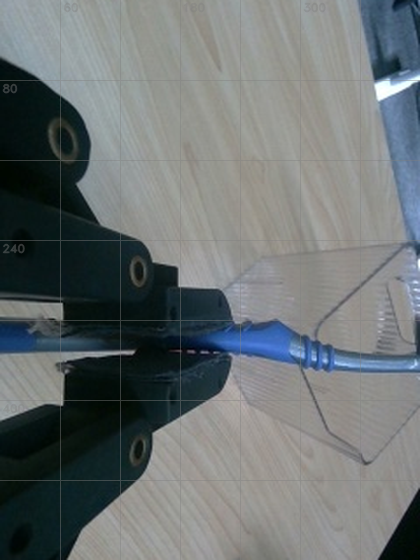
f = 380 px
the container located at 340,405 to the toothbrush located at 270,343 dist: 20 cm
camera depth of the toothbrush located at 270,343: 11 cm
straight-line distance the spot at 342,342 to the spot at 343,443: 9 cm
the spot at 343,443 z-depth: 23 cm
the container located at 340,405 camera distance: 28 cm
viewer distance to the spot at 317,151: 35 cm
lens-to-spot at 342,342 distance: 30 cm
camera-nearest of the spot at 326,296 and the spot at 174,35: the spot at 326,296
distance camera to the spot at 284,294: 23 cm
